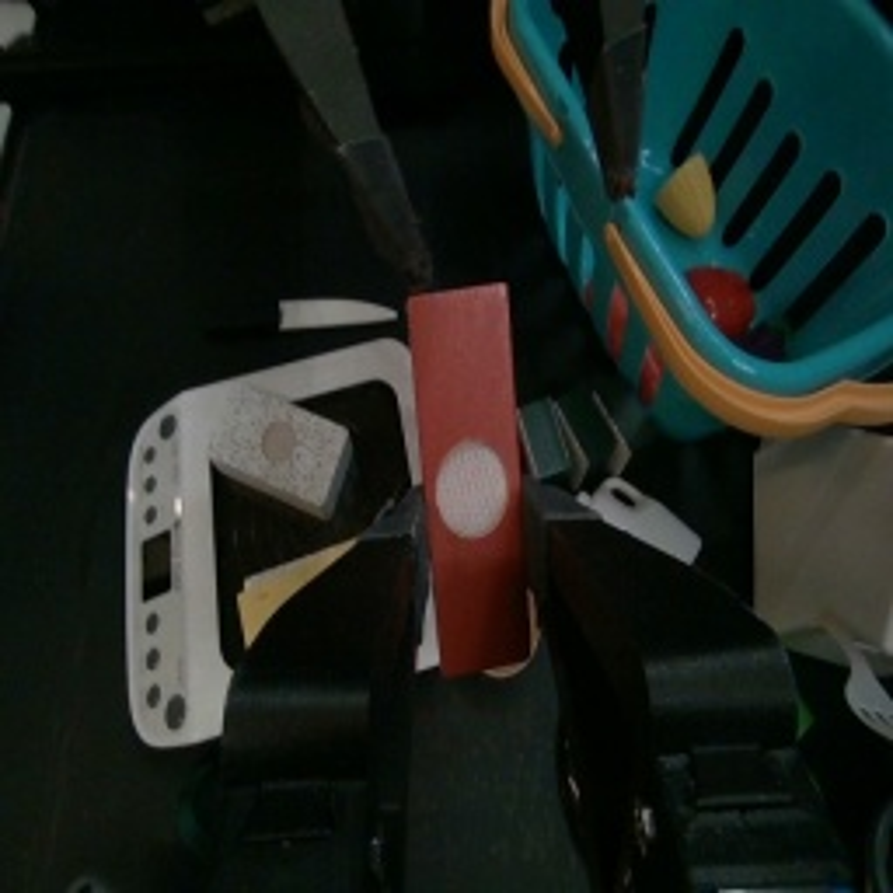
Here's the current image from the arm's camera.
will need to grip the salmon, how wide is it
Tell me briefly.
Probably around 2.3 centimeters.
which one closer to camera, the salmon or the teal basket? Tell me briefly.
The salmon.
